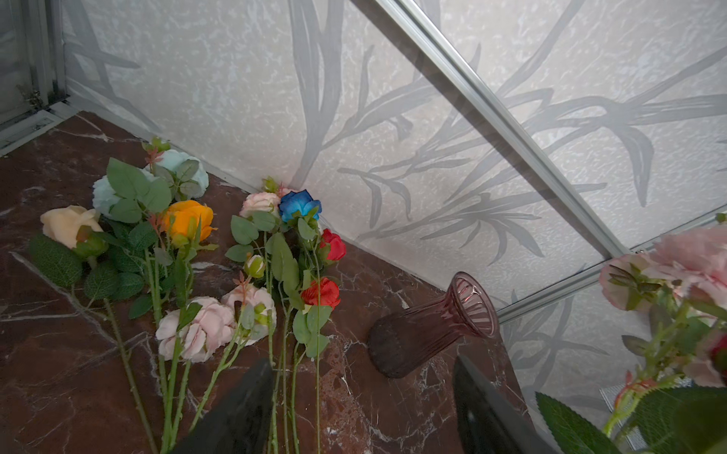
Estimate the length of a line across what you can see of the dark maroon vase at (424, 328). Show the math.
True span: about 22.5 cm
Endpoints: (369, 354), (488, 298)
Span in pixels = sqrt((488 - 369)^2 + (354 - 298)^2) = 132 px
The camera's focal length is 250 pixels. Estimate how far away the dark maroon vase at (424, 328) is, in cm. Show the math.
Depth = focal length * true span / span in pixels = 250 * 22.5 / 132 = 42.6 cm
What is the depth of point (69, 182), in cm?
33.5
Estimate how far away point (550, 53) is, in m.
0.39
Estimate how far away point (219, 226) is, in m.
0.43
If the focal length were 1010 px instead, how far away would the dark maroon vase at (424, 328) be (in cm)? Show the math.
Depth = focal length * true span / span in pixels = 1010 * 22.5 / 132 = 172.2 cm
